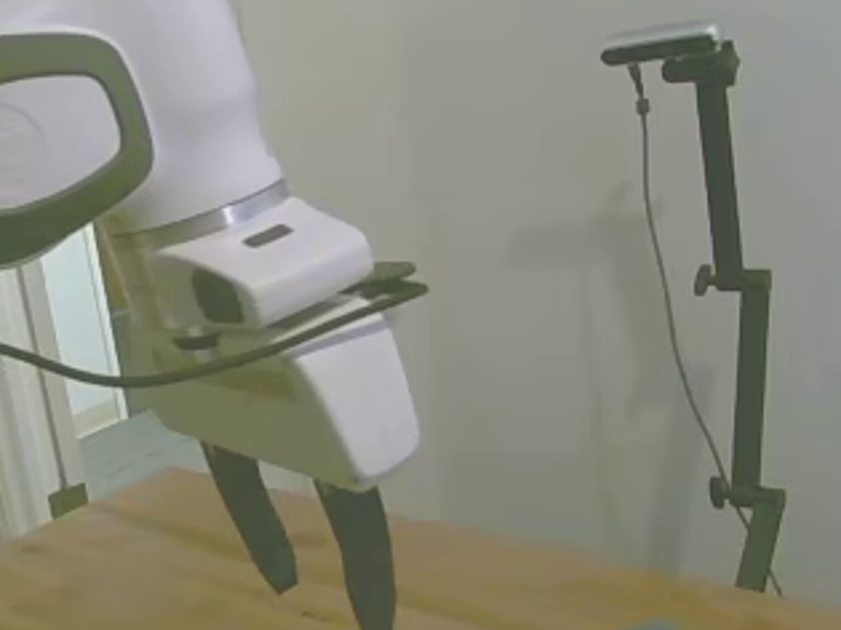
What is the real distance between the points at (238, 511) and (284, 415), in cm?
12.4
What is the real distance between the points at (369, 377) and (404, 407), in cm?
2.2
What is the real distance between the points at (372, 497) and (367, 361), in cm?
8.5
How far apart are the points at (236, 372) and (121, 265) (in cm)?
7.3
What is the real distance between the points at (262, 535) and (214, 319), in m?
0.172
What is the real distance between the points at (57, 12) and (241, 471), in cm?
25.6
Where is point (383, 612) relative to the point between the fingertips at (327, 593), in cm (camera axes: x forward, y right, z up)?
-3.9, 2.7, 0.0
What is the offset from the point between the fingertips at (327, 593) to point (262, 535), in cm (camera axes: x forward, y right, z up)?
2.2, -3.5, 2.7
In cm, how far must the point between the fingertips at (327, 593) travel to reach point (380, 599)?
5.0
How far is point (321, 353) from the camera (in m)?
0.427
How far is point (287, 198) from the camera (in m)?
0.482
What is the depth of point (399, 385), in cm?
44.4
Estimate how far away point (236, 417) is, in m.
0.510
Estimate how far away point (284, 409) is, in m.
0.467
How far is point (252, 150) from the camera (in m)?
0.467
